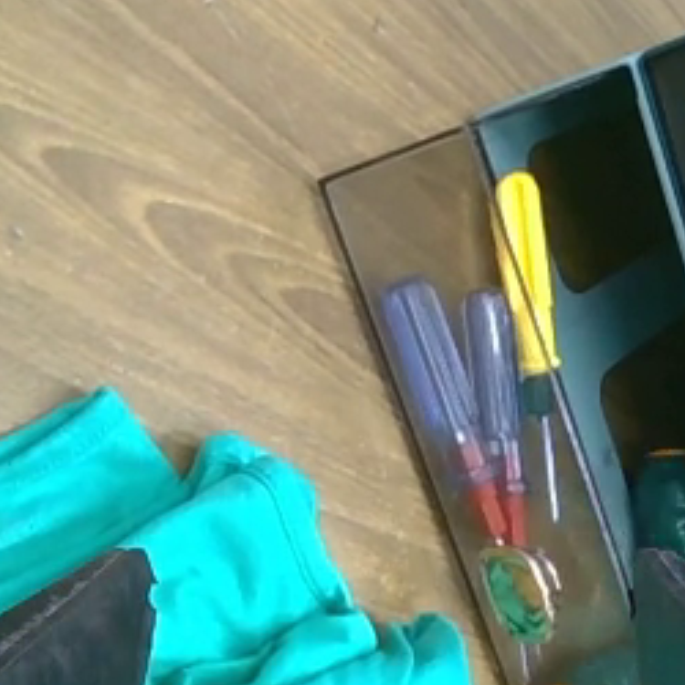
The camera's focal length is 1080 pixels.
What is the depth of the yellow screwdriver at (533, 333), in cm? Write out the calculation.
Actual size ≈ 14.5 cm
Endpoints: (512, 174), (558, 519)
Size in the image = sqrt((558 - 512)^2 + (519 - 174)^2) = 348 px
Distance = focal length * actual size / size in the image = 1080 * 14.5 / 348 = 45.0 cm
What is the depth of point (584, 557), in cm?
46.8
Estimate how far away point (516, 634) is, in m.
0.40
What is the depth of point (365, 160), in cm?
40.6
